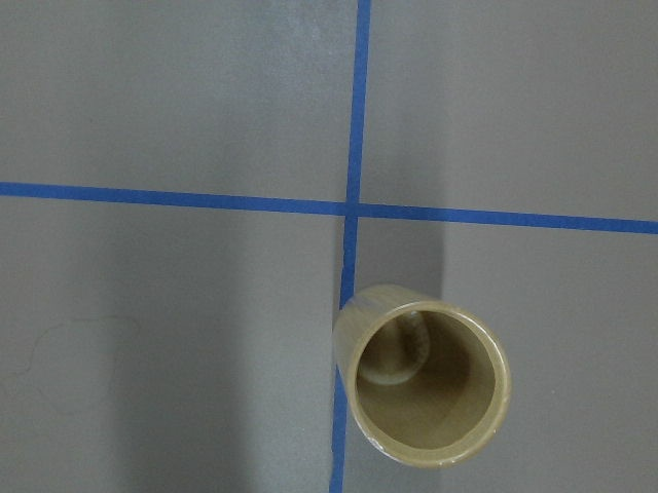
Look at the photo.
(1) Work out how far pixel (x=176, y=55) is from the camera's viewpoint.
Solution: 35.4 cm
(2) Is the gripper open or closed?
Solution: Can't tell; no gripper is visible.
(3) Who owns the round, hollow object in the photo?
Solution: I can't tell who owns it from the photo.
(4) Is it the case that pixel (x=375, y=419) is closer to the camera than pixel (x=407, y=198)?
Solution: yes
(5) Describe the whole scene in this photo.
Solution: The photo looks down on a plain grey surface crossed by two blue lines that meet near the middle. A tan, cup-like cylinder with an open top stands in the lower right, next to the vertical line. Soft shadows fall across the surface.
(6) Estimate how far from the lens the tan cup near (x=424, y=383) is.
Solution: 33.3 cm
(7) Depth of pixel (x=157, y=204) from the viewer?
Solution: 35.2 cm
